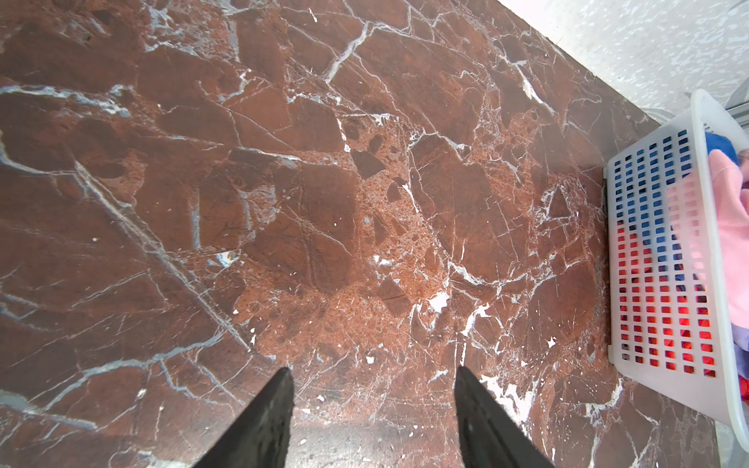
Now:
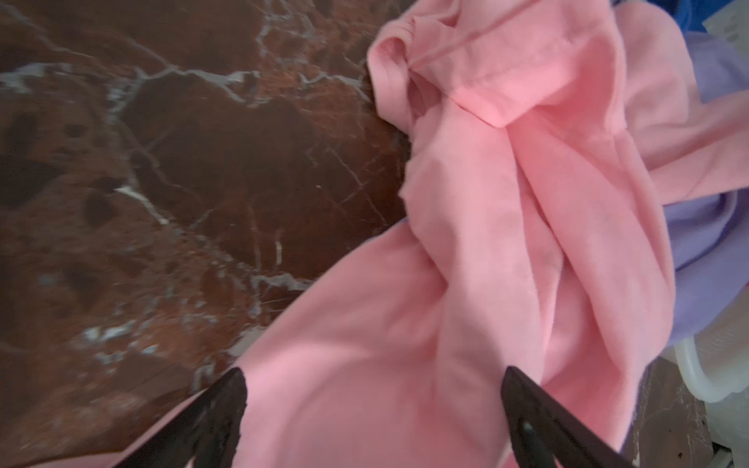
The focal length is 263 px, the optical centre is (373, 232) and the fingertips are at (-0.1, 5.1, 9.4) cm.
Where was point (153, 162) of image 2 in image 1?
[419, 177]
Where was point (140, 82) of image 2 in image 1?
[423, 135]
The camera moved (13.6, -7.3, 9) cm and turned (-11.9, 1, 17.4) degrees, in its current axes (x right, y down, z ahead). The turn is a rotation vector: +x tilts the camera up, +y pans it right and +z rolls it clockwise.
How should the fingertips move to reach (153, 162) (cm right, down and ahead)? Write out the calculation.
In image 1: (419, 177)
Lens distortion: small
Corrected for the turn = (419, 177) rotated by (11.9, -1, -17.4) degrees = (389, 106)
Parallax in x = 389 - 153 = 236 px
Pixels from centre = 389 - 373 = 16 px
Depth = (focal length × move right - pixels from centre × move ahead) / parallax = (263 × 13.6 - 16 × 9) / 236 = (3576.8 - 144) / 236 = 3432.8 / 236 = 14.5 cm
Right of the camera ≈ -12.2 cm
Down from the camera ≈ -3.7 cm
Offset = (right, down, depth) - fingertips = (-12.2, -3.7, 14.5) - (-0.1, 5.1, 9.4) = (-12.1, -8.8, 5.1) cm
Would the fingertips close on that exact spot? no
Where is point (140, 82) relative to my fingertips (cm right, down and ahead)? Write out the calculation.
In image 1: (423, 135)
Lens distortion: small
Corrected for the turn = (423, 135) rotated by (11.9, -1, -17.4) degrees = (380, 56)
Parallax in x = 380 - 140 = 240 px
Pixels from centre = 380 - 373 = 7 px
Depth = (focal length × move right - pixels from centre × move ahead) / parallax = (263 × 13.6 - 7 × 9) / 240 = (3576.8 - 63) / 240 = 3513.8 / 240 = 14.6 cm
Right of the camera ≈ -12.9 cm
Down from the camera ≈ -7.8 cm
Offset = (right, down, depth) - fingertips = (-12.9, -7.8, 14.6) - (-0.1, 5.1, 9.4) = (-12.8, -12.9, 5.2) cm
Would the fingertips close on that exact spot? no
